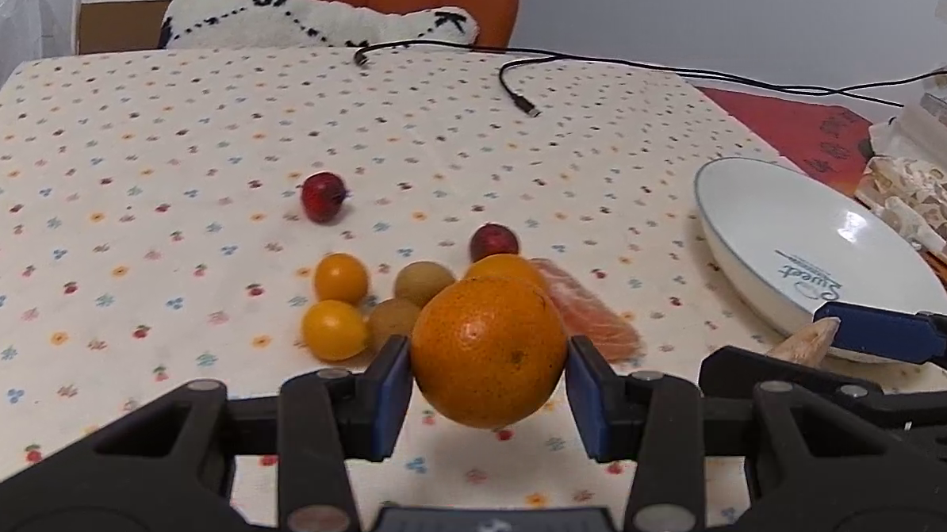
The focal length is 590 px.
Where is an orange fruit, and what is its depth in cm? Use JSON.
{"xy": [487, 343], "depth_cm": 13.6}
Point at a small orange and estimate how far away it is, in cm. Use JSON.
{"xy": [332, 329], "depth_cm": 21.9}
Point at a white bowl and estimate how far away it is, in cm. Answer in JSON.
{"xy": [795, 246], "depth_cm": 39.0}
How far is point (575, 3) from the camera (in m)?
1.623
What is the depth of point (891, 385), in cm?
28.6
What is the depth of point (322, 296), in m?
0.241
